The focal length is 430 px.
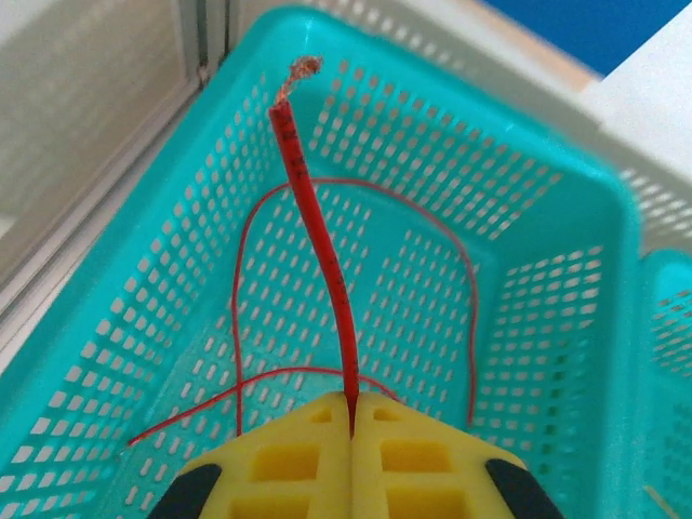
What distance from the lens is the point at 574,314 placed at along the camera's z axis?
26.0 cm

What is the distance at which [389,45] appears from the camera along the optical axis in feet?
0.85

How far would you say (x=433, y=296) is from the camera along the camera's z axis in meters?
0.32

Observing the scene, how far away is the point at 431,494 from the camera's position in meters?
0.06

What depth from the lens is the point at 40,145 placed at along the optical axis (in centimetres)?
26.0

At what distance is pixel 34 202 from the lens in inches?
10.97

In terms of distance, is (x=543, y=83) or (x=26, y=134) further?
(x=543, y=83)

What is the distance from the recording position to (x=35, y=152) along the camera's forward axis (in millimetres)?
259

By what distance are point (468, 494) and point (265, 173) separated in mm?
276

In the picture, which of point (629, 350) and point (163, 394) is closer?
point (629, 350)

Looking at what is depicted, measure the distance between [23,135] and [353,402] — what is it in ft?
0.87

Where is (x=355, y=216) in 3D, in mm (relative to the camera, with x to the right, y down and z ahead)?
(7, -32, 327)

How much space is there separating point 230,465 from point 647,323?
0.838 feet

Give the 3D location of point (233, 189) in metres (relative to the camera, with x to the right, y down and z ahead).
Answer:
(-0.069, -0.042, 0.258)

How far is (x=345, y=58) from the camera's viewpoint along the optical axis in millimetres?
260

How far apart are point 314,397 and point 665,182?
0.973 feet

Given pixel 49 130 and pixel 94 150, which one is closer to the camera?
pixel 49 130

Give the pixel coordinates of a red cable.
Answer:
(318, 248)
